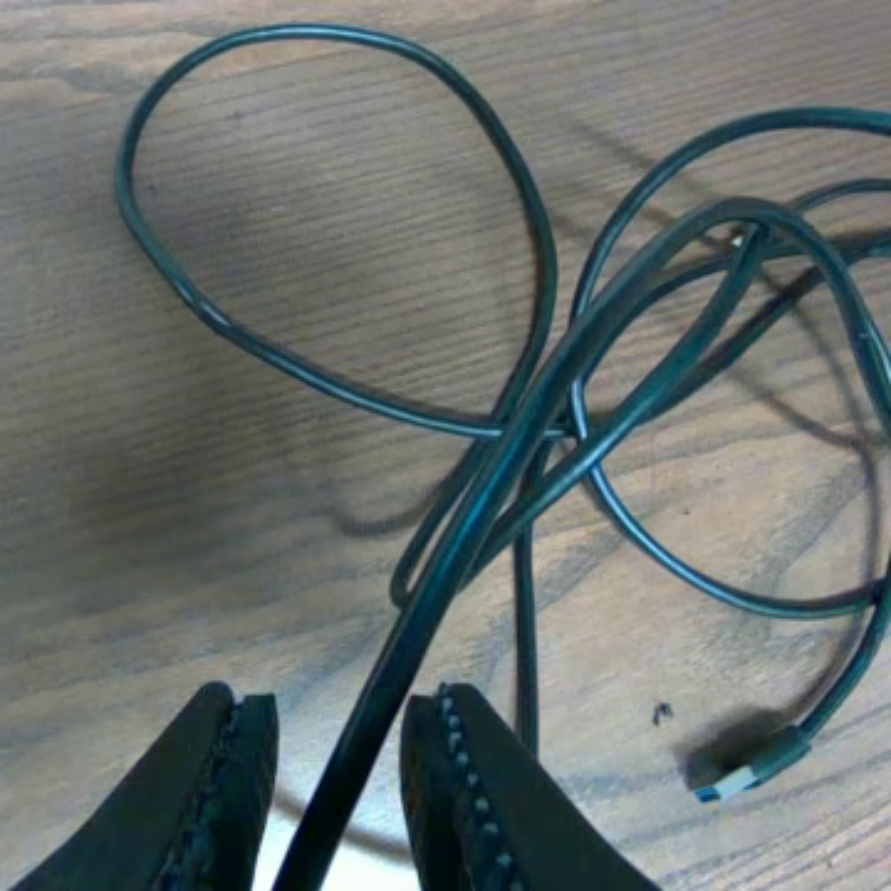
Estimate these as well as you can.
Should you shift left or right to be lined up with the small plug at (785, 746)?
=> right
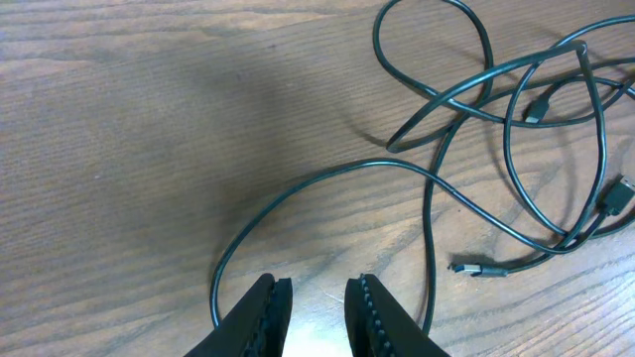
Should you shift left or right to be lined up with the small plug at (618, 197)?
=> right
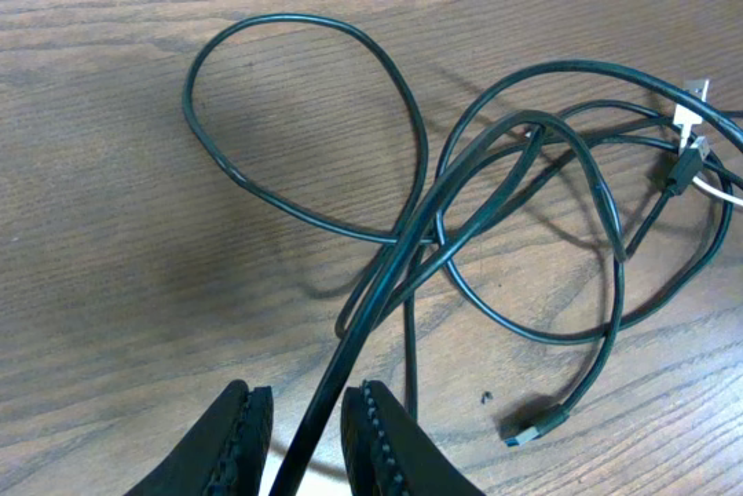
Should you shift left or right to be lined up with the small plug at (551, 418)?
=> right
